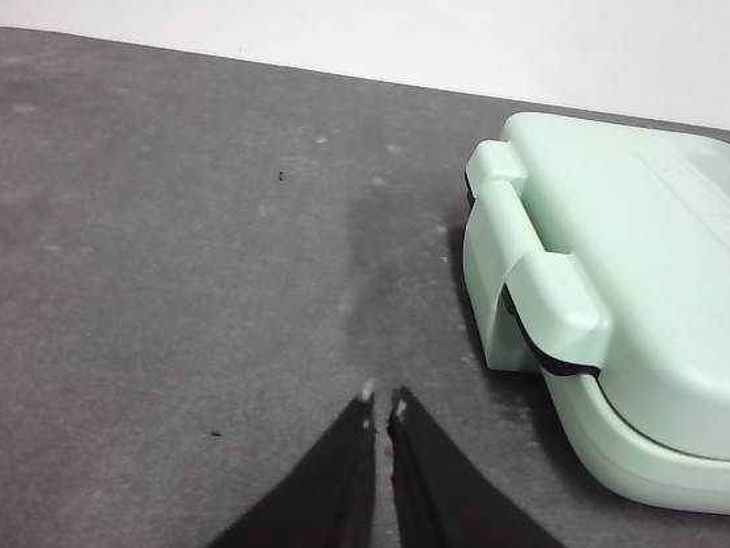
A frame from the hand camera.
| the spot at [21, 332] distance to camera | 28.8 centimetres. |
| d(the spot at [275, 420], the spot at [308, 36]) | 51.9 centimetres. |
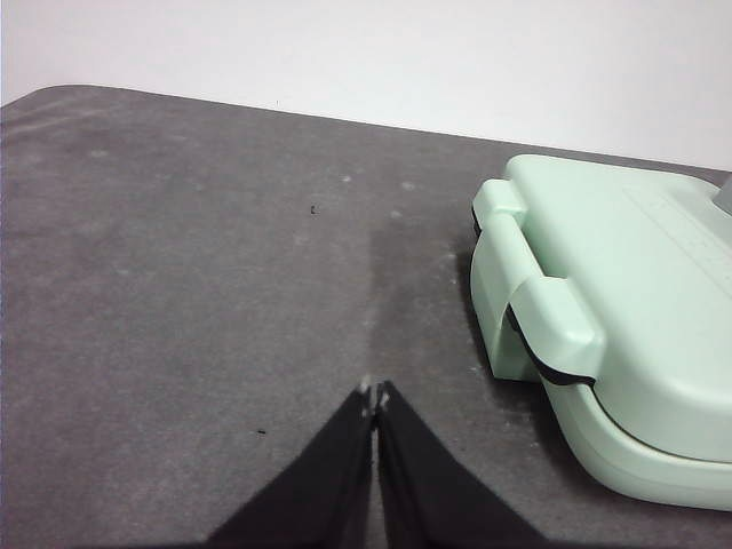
| the spot at [494, 378] distance to camera | 30.9 centimetres. |
| d(the spot at [494, 378], the spot at [674, 97]) | 57.8 centimetres. |
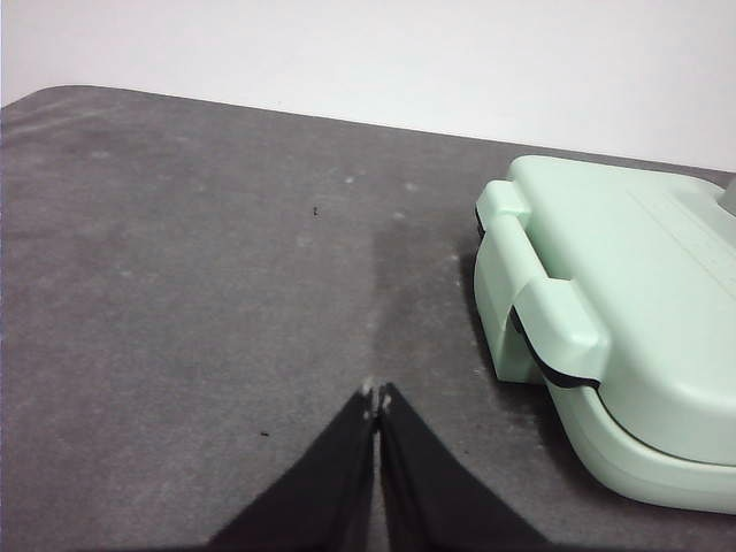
| the spot at [100, 436] distance to camera | 24.2 centimetres. |
| d(the spot at [229, 60], the spot at [547, 86]) | 40.6 centimetres. |
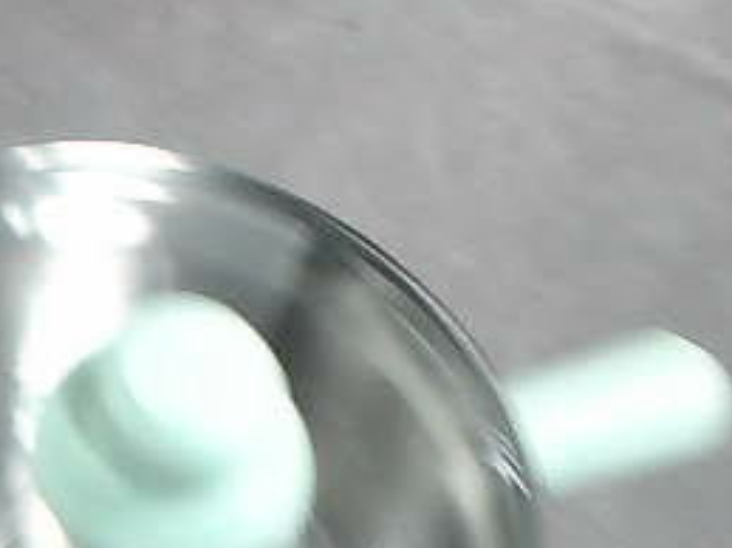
| the spot at [707, 241] distance to camera | 54.0 centimetres. |
| d(the spot at [521, 501], the spot at [55, 413]) | 9.7 centimetres. |
